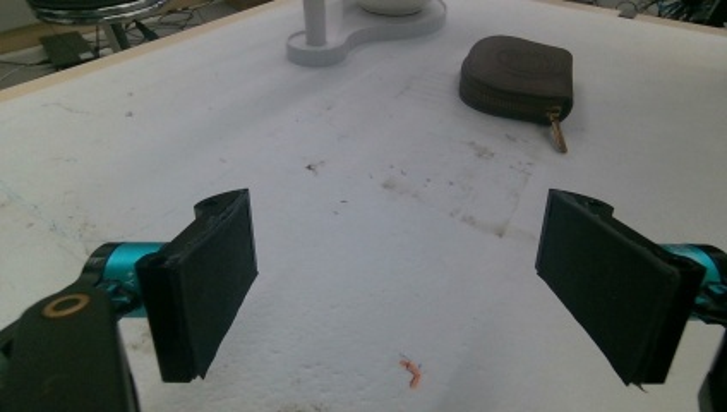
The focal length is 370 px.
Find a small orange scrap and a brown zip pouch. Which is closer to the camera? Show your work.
Small orange scrap: at (412, 368), depth ≈ 14.6 cm
Brown zip pouch: at (516, 81), depth ≈ 27.8 cm
Compare the depths: 14.6 < 27.8
Closer: small orange scrap
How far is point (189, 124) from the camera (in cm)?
26.9
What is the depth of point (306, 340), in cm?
15.3
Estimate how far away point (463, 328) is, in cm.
15.9
